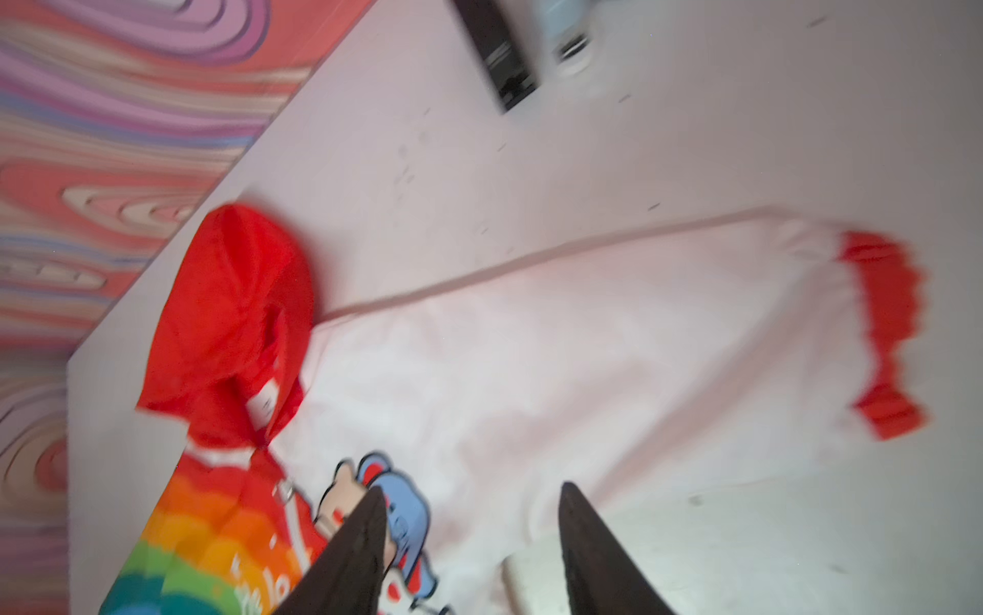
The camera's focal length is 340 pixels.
Question: aim check on the white sleeve at pixel (611, 346), tolerance 5 centimetres
Yes or no?
Answer: No

Question: Is the gripper going to be short of the white sleeve at pixel (611, 346) even after moving 14 centimetres in the direction it points? Yes or no?
Answer: No

